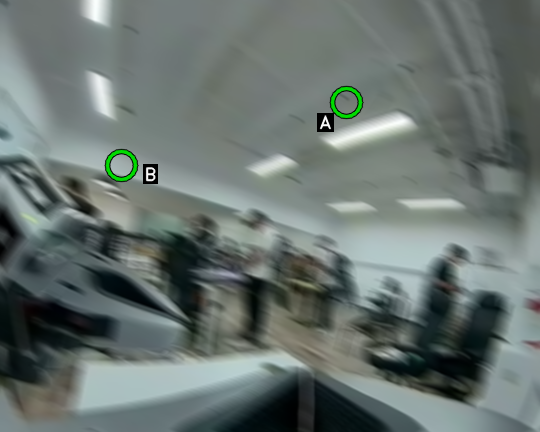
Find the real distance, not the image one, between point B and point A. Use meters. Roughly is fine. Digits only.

4.4

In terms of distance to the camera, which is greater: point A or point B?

point B

